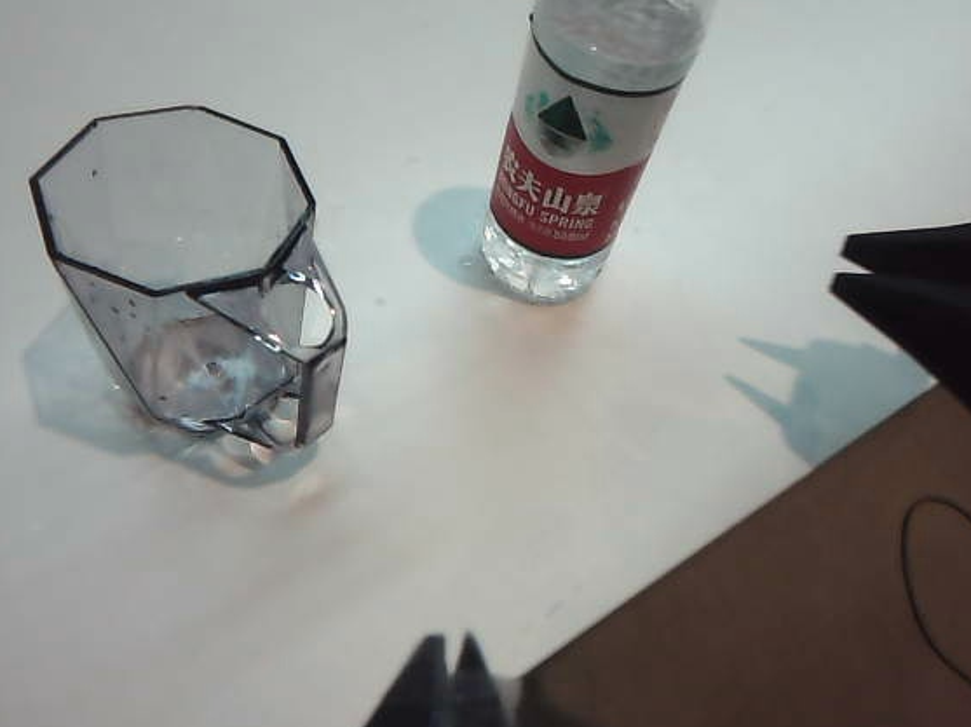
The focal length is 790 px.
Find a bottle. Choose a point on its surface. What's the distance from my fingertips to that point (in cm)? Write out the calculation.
Where the fingertips would meet: at (450, 668), depth ~ 9.5 cm
Bottle: at (619, 18), depth ~ 26.6 cm
Ahead = object depth - fingertip depth = 26.6 - 9.5 = 17.1 cm
Right of the fingertips ~ 4.0 cm
Down from the fingertips ~ -14.9 cm
Straight-line distance = sqrt(ahead**2 + right**2 + down**2) = sqrt(17.1**2 + 4.0**2 + (-14.9)**2) = 23.0 cm
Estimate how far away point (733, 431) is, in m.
0.365
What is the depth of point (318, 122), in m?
0.422
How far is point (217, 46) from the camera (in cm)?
43.8
